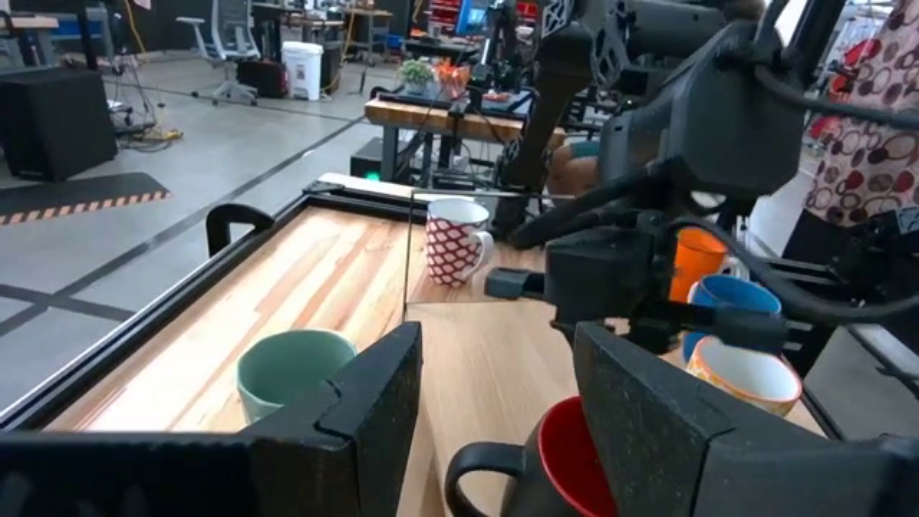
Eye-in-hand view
Input: Trimming the image from the top edge downward, which of the red-and-white patterned mug @ column 461, row 243 or the teal-green mug @ column 285, row 366 stays visible longer? Return JSON.
Output: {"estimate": "the teal-green mug"}
Input: If the red-and-white patterned mug @ column 461, row 243 started tipping sideways toward the teal-green mug @ column 285, row 366, which side of the red-and-white patterned mug @ column 461, row 243, left or right as the camera sees it, would need a brace? Return JSON.
Output: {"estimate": "left"}
Input: If the picture loses rows of pixels from its top, does the teal-green mug @ column 285, row 366 outlast the red-and-white patterned mug @ column 461, row 243? Return JSON.
Output: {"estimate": "yes"}
